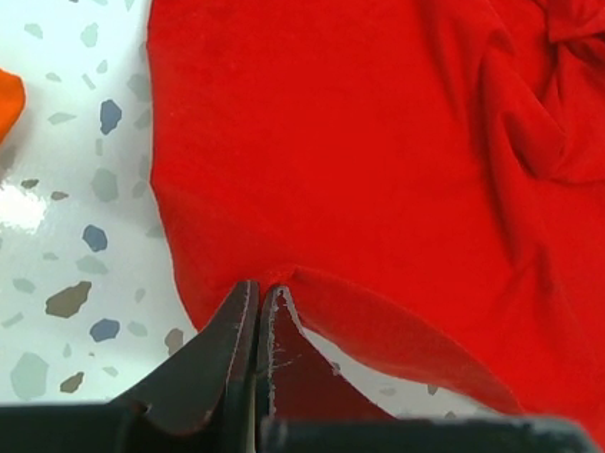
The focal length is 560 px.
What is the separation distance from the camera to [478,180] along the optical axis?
428 mm

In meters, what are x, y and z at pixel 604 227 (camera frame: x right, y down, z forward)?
(0.256, 0.001, 0.475)

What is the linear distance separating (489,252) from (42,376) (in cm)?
31.2

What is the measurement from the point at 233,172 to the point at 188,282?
0.07 m

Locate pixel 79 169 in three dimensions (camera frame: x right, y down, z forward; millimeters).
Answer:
(-128, -33, 315)

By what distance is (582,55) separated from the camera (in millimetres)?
477

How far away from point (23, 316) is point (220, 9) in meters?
0.23

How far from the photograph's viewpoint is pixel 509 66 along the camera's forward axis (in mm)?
432

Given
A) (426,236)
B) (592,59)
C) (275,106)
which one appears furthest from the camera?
(592,59)

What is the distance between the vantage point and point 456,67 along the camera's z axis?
42.7cm

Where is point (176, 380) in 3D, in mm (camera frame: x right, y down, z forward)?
(-19, 24, 86)

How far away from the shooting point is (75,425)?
0.03 m

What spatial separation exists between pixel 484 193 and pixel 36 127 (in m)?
0.31

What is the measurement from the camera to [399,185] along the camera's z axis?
0.40m

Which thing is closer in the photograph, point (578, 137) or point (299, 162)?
point (299, 162)

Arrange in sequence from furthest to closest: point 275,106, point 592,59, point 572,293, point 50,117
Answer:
point 592,59 > point 572,293 > point 275,106 > point 50,117

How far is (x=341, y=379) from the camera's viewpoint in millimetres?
86

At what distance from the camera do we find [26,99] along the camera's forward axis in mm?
309

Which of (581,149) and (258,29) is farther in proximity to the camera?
(581,149)

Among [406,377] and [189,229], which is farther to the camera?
[406,377]

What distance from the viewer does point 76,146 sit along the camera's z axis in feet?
1.04

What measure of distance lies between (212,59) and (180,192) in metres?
0.10

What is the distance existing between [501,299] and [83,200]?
30.0 cm
